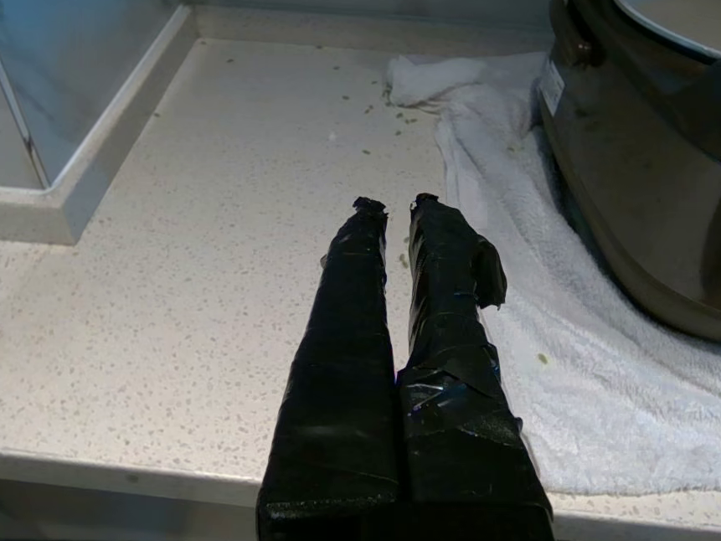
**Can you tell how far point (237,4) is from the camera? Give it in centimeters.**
71.1cm

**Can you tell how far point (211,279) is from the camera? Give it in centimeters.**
41.9cm

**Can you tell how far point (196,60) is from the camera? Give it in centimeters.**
67.6cm

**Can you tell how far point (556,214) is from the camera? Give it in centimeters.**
48.6cm

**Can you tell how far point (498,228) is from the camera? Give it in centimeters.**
48.2cm

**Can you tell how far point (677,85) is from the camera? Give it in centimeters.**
33.4cm

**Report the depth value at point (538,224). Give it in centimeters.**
47.9cm

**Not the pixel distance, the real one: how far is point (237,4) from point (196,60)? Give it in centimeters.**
10.3cm

